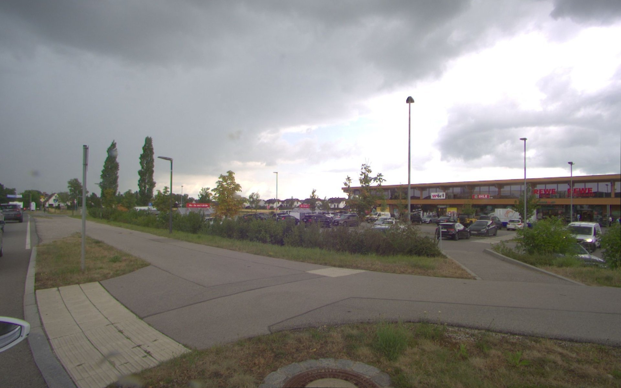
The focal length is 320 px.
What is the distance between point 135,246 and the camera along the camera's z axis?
37.6 feet

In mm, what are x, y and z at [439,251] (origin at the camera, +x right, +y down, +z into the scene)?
(3947, 1512, 9769)

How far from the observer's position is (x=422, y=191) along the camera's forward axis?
78108mm

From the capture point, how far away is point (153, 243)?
1259 centimetres

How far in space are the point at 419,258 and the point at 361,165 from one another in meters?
6.97

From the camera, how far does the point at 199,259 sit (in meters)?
8.69

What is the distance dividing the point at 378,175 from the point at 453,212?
56311 millimetres

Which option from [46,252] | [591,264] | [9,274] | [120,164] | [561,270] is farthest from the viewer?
[120,164]

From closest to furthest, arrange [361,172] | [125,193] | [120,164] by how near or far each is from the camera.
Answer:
[361,172] → [125,193] → [120,164]

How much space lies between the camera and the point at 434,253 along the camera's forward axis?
970 cm

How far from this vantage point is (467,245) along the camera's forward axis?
935 inches

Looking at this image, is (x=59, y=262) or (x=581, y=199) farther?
(x=581, y=199)

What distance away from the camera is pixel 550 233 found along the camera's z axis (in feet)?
37.3

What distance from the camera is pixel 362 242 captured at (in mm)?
12956

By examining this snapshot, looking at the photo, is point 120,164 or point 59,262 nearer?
point 59,262

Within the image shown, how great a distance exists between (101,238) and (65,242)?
7.08 feet

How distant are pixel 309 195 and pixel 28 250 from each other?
3775cm

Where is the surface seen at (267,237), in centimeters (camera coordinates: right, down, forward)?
(-205, 169, 1494)

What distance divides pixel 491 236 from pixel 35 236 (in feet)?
118

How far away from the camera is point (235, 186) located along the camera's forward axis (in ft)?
79.4

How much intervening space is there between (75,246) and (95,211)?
171 feet

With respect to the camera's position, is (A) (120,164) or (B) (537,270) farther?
(A) (120,164)

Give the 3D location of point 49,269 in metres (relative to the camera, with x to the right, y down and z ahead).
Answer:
(-5.62, 1.43, 6.82)
